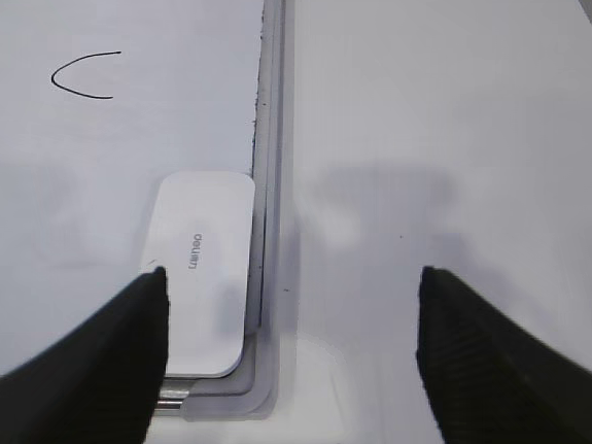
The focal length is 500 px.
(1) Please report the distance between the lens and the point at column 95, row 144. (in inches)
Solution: 14.9 inches.
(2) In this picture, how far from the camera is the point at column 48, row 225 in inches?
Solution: 13.4 inches.
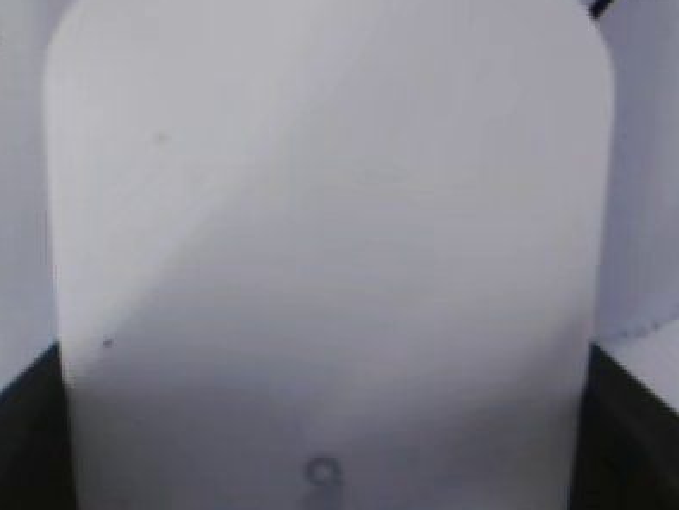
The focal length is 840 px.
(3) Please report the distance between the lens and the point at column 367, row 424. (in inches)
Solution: 3.9 inches.
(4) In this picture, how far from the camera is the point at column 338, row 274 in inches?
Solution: 3.7 inches.
